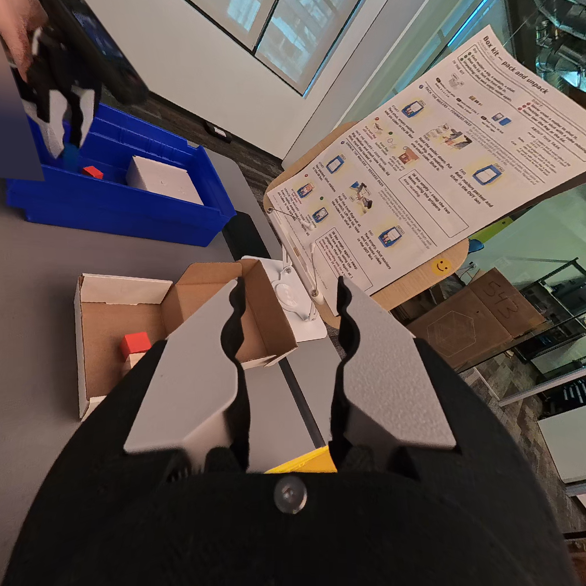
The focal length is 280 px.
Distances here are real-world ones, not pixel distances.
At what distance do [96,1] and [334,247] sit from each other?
2888mm

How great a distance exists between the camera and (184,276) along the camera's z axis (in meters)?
0.38

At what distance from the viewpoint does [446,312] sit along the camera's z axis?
2.48 m

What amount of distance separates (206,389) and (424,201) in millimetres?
432

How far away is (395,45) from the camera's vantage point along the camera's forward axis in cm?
271.3

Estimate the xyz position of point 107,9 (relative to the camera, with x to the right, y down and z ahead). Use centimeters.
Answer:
(-132.9, -202.7, 206.5)

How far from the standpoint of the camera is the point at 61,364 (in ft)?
0.98

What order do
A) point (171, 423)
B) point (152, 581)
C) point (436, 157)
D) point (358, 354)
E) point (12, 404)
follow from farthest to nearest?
point (436, 157) → point (12, 404) → point (358, 354) → point (171, 423) → point (152, 581)

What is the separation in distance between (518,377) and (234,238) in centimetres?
552.5

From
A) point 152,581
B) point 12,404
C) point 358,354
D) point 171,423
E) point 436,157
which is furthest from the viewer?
point 436,157

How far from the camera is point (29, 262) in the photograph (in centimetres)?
34.4

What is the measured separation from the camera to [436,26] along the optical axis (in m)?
2.77

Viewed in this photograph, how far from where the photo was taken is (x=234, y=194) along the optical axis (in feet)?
2.55

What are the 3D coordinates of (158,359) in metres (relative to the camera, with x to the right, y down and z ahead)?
(-0.042, 0.021, 0.085)

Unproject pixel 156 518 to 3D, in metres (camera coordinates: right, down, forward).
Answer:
(-0.023, 0.039, 0.046)

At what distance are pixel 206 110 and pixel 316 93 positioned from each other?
1259 mm

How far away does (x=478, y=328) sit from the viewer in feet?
7.55

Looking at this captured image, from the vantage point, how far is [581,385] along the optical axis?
149.89 inches

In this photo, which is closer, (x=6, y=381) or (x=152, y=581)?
(x=152, y=581)

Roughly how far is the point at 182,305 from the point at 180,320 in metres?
0.02

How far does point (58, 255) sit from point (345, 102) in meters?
3.47

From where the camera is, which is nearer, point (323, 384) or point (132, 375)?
point (132, 375)
